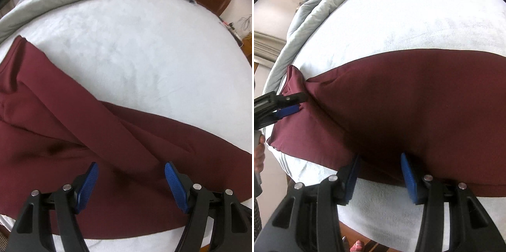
Between the white fleecy blanket located at (151, 58) and the spot at (170, 110), the distance is 125 millimetres.
Relative to the camera, the white fleecy blanket located at (151, 58) sits at a depth of 228 millimetres.
Out of the spot at (188, 192) and the spot at (39, 127), the one further from the camera is the spot at (39, 127).
The distance between the lens and the spot at (50, 112) is 153 millimetres.
Between the spot at (94, 200) and the spot at (170, 110), the one that lies farther from the camera is the spot at (170, 110).
The range from the camera to the spot at (124, 74) is 203 millimetres.
In camera coordinates, the spot at (136, 82) has a depth of 203 millimetres.
